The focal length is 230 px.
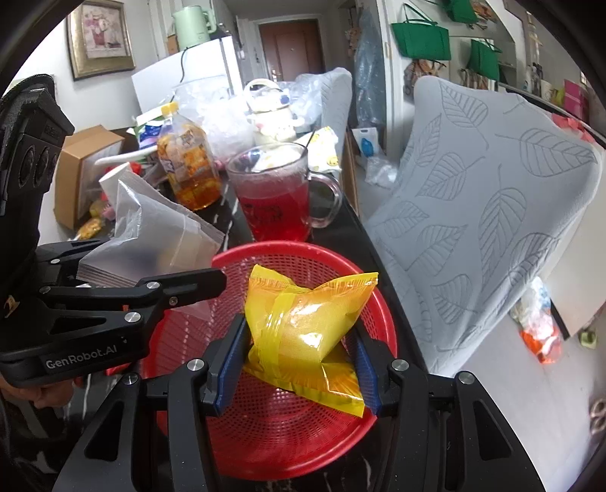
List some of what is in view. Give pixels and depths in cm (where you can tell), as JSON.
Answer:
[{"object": "leaf-patterned chair", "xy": [485, 212], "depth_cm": 28.3}, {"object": "frosted pouch", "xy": [152, 242], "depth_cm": 11.1}, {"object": "yellow snack packet", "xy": [307, 322], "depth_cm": 9.2}, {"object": "red mesh basket", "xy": [265, 435]}]

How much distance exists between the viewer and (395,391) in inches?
2.47

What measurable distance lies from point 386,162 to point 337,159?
1589mm

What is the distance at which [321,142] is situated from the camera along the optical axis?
0.36 metres

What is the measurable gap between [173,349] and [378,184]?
1.77m

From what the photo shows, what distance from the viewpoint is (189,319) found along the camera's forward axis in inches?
7.15

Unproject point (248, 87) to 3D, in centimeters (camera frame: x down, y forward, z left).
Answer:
(-35.8, 38.7, 10.4)

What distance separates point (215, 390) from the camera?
65 millimetres

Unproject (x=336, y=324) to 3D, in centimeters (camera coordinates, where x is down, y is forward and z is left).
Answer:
(2.7, 9.0, -1.5)

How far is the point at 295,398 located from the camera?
15.4 centimetres

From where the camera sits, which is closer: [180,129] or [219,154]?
[180,129]

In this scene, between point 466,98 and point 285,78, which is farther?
point 285,78

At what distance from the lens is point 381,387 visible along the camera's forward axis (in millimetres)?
65

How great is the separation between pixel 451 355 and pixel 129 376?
0.46m

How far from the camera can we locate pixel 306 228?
10.48 inches

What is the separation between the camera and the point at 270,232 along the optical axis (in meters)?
0.25

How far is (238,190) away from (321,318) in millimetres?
175

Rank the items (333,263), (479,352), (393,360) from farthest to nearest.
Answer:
1. (479,352)
2. (333,263)
3. (393,360)
